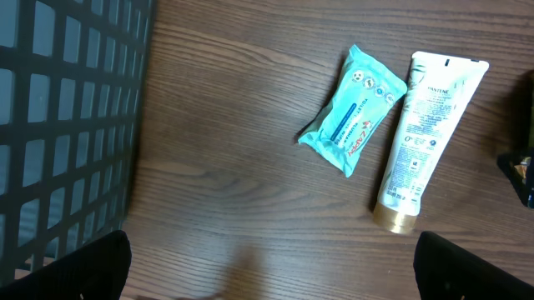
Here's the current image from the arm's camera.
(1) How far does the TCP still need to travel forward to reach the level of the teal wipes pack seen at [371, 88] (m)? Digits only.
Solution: 0.233
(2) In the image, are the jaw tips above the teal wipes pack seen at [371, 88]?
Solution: nope
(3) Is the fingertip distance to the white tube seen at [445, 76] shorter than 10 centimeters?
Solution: nope
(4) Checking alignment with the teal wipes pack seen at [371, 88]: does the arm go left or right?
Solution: right
